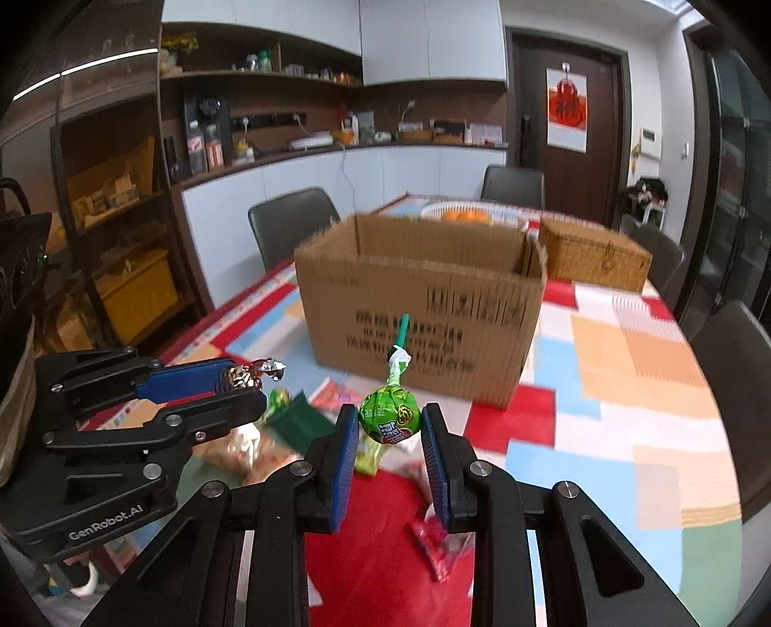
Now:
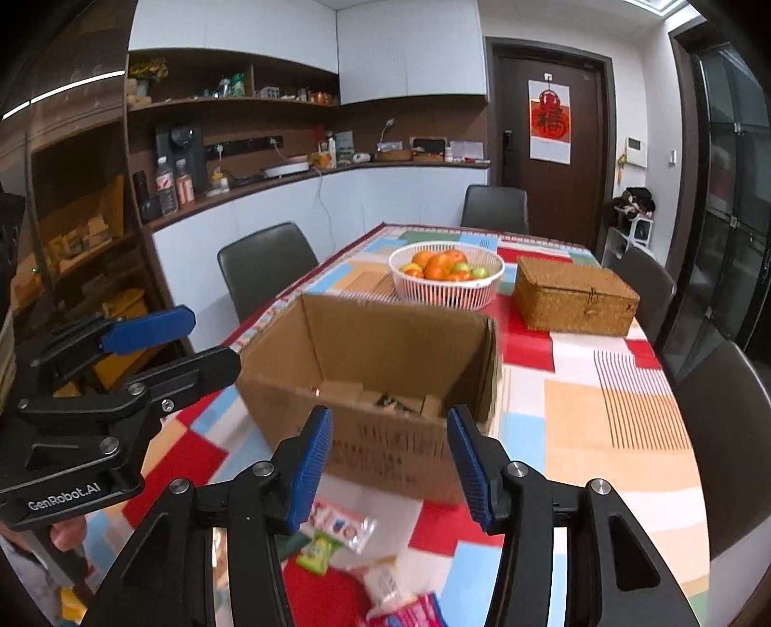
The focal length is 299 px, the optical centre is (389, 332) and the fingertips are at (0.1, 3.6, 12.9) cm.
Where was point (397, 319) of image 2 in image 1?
[445, 233]
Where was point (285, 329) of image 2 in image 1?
[338, 239]
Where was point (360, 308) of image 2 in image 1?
[411, 225]
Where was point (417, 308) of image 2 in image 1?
[462, 226]
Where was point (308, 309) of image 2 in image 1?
[360, 227]
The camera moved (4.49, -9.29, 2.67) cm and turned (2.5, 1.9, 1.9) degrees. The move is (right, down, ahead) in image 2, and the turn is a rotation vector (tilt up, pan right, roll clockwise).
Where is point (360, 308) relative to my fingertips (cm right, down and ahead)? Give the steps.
In image 1: (411, 225)
Lens distortion: too large to triangulate
Depth ≈ 33.8 cm
Right of the camera = (x − centre x) × depth / focal length = (360 − 389) × 33.8 / 299 = -3.3 cm
Down from the camera = (y − centre y) × depth / focal length = (308 − 332) × 33.8 / 299 = -2.7 cm
Offset = (right, down, depth) − fingertips = (-3.3, -2.7, 33.8) − (0.1, 3.6, 12.9) = (-3.4, -6.3, 20.9) cm
If I closed now, would that point be between the fingertips? no
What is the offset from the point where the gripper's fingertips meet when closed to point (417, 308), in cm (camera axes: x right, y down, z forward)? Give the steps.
In image 1: (462, 226)
Lens distortion: too large to triangulate
Depth ≈ 31.6 cm
Right of the camera = (x − centre x) × depth / focal length = (417 − 389) × 31.6 / 299 = 3.0 cm
Down from the camera = (y − centre y) × depth / focal length = (308 − 332) × 31.6 / 299 = -2.5 cm
Offset = (right, down, depth) − fingertips = (3.0, -2.5, 31.6) − (0.1, 3.6, 12.9) = (2.9, -6.1, 18.7) cm
If I closed now, would that point be between the fingertips? no
